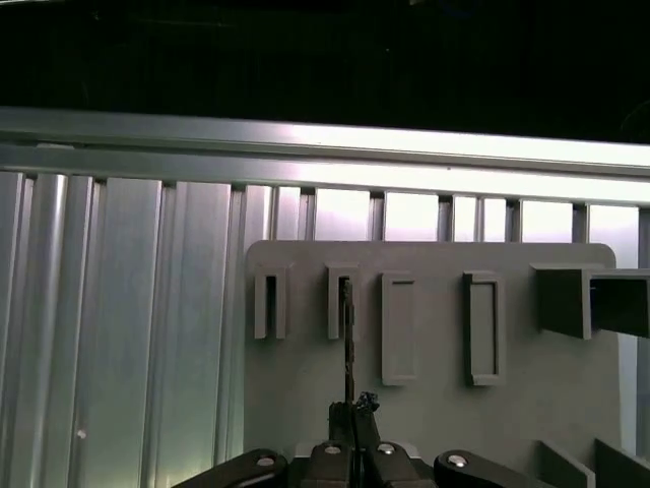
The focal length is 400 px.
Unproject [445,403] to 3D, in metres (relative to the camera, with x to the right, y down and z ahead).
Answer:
(0.067, 0.084, 0.219)

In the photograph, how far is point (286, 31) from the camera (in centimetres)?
94.7

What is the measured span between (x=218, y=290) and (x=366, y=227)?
9.0 centimetres

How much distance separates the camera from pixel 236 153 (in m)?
0.234

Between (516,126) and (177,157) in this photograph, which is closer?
(177,157)

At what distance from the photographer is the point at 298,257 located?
0.222 metres

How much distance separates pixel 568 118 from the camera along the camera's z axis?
984 millimetres

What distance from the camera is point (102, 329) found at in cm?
22.2

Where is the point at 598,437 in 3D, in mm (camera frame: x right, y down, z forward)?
(152, 104, 220)

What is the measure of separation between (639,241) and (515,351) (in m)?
0.102

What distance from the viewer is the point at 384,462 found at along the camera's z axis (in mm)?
106

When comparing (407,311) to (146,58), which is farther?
(146,58)

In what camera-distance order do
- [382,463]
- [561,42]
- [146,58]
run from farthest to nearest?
1. [561,42]
2. [146,58]
3. [382,463]

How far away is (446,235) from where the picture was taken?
232mm

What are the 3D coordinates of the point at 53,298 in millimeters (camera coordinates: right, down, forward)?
(-151, 27, 222)

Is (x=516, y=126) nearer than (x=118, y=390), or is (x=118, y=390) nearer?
(x=118, y=390)

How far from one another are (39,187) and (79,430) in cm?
13.8

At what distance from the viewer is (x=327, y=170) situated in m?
0.230

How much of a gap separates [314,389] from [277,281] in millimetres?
67

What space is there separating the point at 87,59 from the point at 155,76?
0.162 metres

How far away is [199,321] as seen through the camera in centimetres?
22.3

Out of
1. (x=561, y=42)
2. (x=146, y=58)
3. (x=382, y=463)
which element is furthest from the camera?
(x=561, y=42)

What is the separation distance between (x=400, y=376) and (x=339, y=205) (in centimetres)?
9.8
